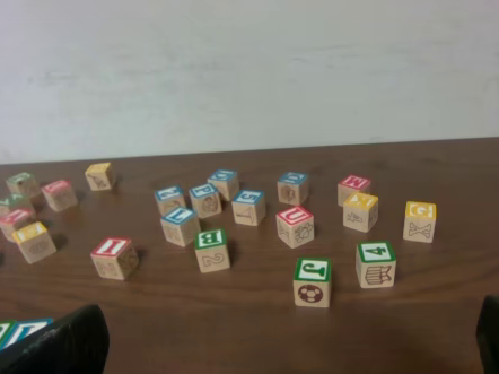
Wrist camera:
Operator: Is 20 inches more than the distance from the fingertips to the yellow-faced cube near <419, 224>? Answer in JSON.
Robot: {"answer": true}
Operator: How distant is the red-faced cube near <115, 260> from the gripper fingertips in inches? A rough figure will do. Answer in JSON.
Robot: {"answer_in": 12}
